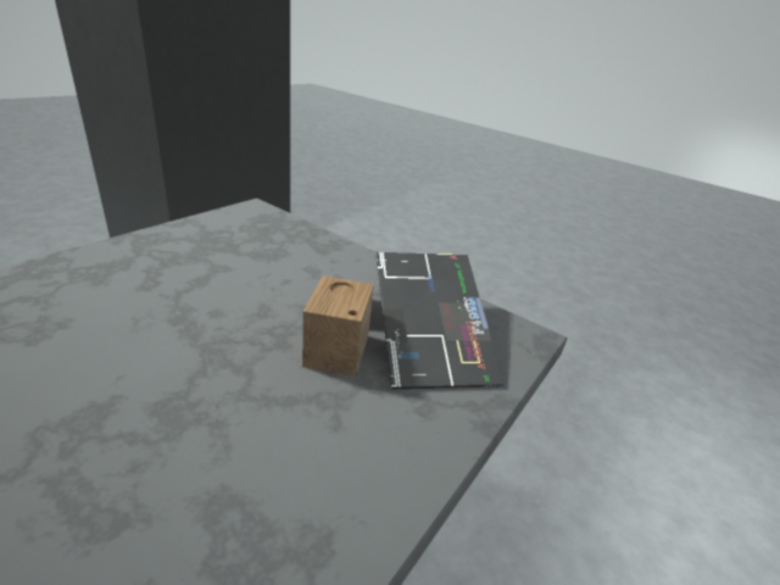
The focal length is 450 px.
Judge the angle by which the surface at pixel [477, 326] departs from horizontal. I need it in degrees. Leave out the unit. 20
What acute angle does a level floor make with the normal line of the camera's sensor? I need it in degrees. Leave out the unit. 32
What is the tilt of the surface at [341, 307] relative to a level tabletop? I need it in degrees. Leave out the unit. 1
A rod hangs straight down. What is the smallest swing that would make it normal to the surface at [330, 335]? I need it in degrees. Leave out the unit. 90
